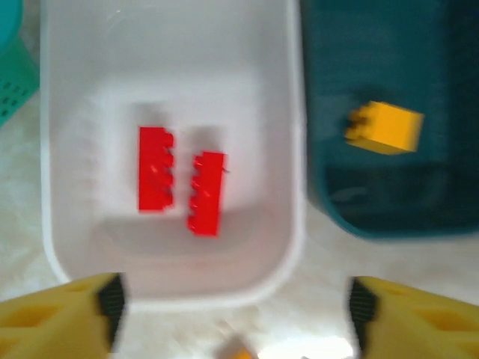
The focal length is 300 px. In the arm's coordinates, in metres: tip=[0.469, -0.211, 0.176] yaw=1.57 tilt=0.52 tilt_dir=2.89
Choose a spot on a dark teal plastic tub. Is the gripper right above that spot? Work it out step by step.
Dark teal plastic tub: at (322, 194)
Where the gripper would land: (211, 236)
Error right in the picture ≈ 0.071 m
Error up in the picture ≈ 0.032 m
Picture right, in the arm's axes = (cos(yaw), sin(yaw)) = (cos(1.57), sin(1.57)) = (0.001, 1.000)
Picture up, in the arm's axes = (-sin(yaw), cos(yaw)) = (-1.000, 0.001)
Move = error right * picture right + error up * picture up = 0.071 * (0.001, 1.000) + 0.032 * (-1.000, 0.001) = (-0.032, 0.071) m
Target = tip + move = (0.469, -0.211) + (-0.032, 0.071) = (0.437, -0.140) m
Distance to move = sqrt((-0.032)^2 + 0.071^2) = 0.078 m
Lined up (within 0.02 m)? 0.078 >= 0.02, so no
